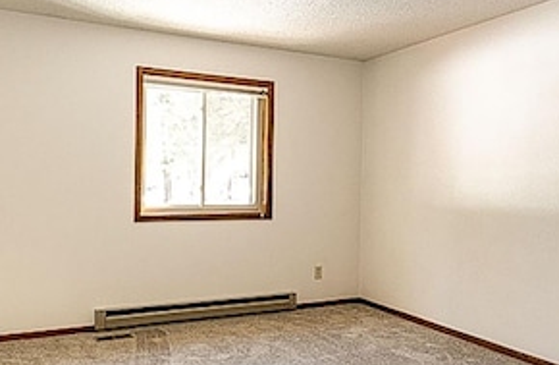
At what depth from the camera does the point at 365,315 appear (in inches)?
179

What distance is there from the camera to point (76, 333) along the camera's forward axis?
3.70 m

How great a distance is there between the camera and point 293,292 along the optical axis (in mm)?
4662

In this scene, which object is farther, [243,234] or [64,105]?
[243,234]

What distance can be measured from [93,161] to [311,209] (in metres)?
1.93

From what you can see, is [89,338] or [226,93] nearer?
[89,338]

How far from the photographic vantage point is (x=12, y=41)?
3513 millimetres

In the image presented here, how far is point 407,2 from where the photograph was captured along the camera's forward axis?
3445 mm

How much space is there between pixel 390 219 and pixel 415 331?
3.20 feet

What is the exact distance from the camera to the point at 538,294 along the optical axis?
137 inches

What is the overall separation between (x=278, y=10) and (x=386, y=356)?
92.0 inches

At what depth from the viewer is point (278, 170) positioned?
4616mm

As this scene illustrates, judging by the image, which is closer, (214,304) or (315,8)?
(315,8)

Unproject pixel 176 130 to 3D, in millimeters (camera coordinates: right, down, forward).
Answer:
(-837, -416, 4253)

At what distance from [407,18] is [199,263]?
2352 millimetres

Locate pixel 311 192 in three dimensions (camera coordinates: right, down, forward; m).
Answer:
(0.26, 0.08, 4.78)

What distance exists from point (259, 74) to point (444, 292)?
225cm

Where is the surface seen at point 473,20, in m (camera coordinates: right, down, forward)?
(1.30, -1.10, 3.83)

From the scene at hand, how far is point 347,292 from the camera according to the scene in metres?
5.00

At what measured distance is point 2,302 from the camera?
11.4ft

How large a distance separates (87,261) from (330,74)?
2630 mm
